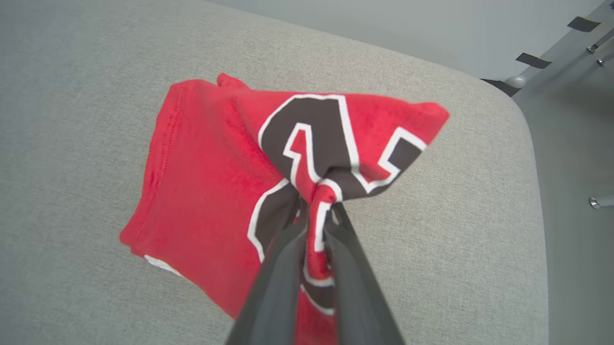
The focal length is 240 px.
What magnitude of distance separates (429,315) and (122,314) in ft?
0.901

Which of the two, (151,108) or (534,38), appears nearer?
(151,108)

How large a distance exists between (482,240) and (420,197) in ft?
0.263

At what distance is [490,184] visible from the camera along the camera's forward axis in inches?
10.79

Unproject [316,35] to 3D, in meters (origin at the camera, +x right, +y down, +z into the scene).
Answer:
(0.017, -0.200, 0.343)

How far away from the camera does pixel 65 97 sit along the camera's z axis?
25.3 cm

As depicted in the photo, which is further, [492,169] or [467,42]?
[467,42]

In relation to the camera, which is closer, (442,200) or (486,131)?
(442,200)

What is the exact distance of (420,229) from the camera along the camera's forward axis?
243mm

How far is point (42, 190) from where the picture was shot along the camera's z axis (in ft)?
0.719

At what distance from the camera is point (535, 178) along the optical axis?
290 mm

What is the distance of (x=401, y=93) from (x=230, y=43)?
0.234 meters

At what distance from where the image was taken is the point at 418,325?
0.213 metres

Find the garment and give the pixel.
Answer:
(211, 182)

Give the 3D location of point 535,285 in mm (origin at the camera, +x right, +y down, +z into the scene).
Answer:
(247, 122, 240)

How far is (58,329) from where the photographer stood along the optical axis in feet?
0.627

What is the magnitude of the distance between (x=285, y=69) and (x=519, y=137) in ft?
1.082

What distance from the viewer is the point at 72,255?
0.675ft
